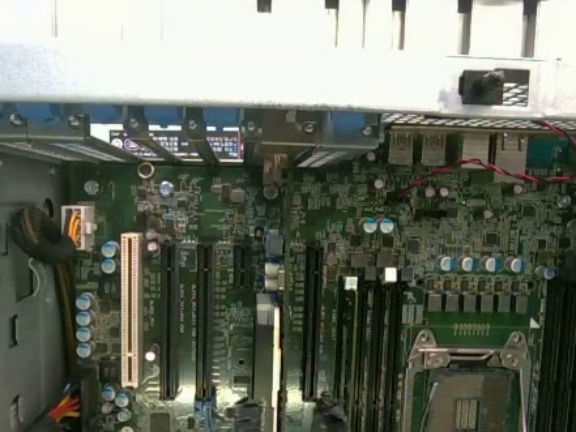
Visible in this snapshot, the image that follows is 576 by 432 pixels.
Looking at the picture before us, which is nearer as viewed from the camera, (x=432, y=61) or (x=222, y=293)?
(x=432, y=61)

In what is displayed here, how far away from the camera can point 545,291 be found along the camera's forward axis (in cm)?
30.7

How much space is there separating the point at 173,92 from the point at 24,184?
0.441 feet

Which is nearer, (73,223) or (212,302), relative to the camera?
(73,223)

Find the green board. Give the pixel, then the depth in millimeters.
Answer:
(368, 294), 295 millimeters

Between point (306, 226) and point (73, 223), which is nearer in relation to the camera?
point (73, 223)

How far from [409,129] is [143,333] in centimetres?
18.2

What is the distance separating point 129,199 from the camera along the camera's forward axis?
286mm

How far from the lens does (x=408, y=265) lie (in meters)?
0.30

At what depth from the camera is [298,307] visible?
295mm

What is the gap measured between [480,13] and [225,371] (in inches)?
10.25

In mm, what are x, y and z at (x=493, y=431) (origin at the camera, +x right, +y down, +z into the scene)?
(124, 130, 304)

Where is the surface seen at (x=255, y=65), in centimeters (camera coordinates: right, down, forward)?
(-0.9, -4.1, 14.3)

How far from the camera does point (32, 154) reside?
0.23 meters

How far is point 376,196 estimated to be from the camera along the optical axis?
298 mm

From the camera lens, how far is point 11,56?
13.6cm

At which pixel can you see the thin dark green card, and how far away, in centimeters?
(267, 372), 22.2 centimeters

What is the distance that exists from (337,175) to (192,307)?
0.11m

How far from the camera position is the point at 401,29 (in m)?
0.32
